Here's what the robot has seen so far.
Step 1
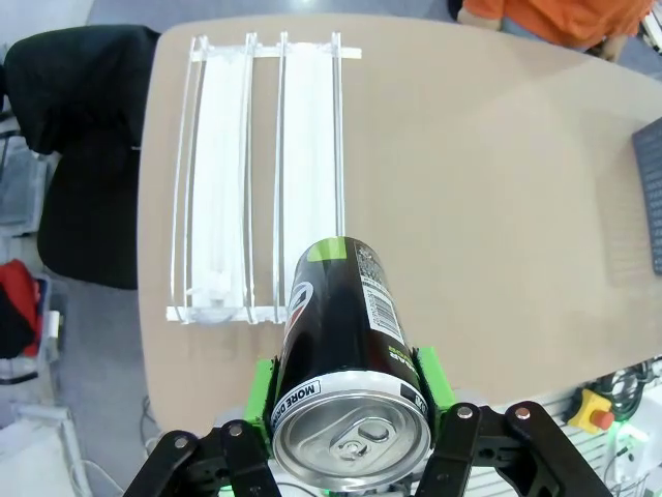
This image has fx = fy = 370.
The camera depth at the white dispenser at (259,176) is 46.0 cm.
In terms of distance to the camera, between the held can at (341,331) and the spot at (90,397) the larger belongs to the spot at (90,397).
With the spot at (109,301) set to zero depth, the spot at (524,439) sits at -119.9 cm.
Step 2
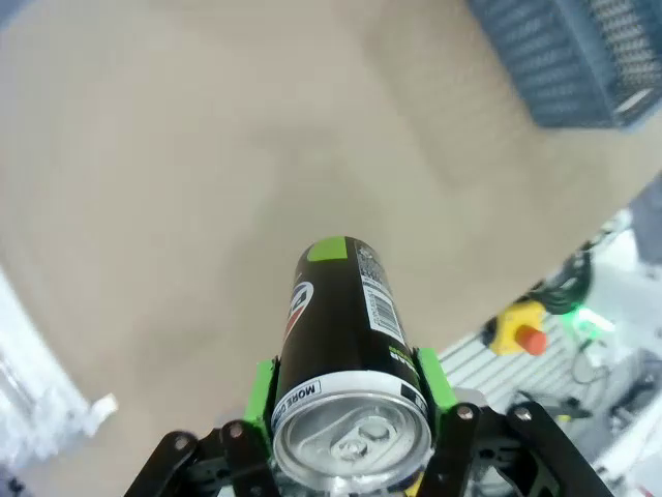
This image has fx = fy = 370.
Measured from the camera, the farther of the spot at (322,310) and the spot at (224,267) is the spot at (224,267).
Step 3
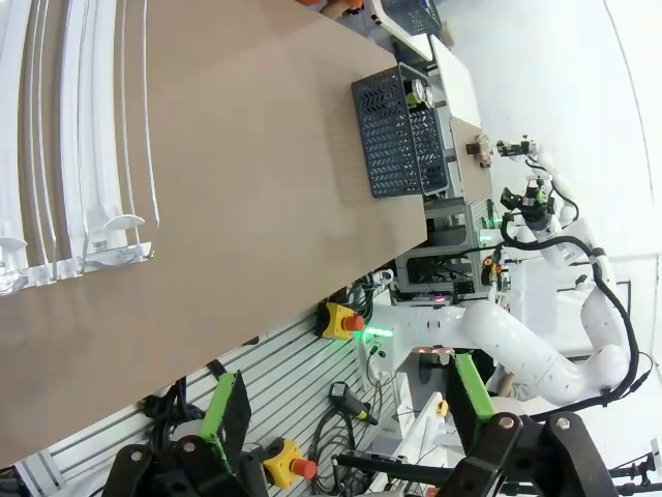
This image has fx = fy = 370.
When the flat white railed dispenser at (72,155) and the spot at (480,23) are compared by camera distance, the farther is the spot at (480,23).
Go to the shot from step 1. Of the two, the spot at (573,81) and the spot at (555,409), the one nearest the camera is the spot at (573,81).
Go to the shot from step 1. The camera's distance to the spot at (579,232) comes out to 51.0 cm.
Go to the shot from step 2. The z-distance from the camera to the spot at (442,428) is 9.8 cm.
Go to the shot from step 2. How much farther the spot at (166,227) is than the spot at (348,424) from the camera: 21.1 cm.
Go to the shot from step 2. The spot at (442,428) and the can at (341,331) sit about 4.8 cm from each other.
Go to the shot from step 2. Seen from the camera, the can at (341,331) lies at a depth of 12.8 cm.
